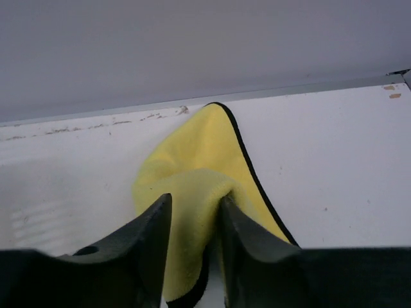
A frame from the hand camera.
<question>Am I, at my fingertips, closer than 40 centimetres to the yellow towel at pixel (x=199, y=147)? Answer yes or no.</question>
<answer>yes</answer>
